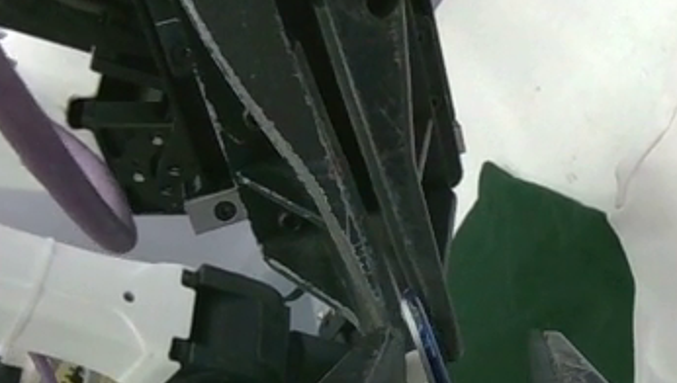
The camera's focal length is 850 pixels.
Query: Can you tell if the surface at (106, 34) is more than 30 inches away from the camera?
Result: No
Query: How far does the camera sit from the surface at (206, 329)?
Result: 51.5 centimetres
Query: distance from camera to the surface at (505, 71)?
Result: 58.5 centimetres
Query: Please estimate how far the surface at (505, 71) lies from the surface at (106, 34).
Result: 34.0 centimetres
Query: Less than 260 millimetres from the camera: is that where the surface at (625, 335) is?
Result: No
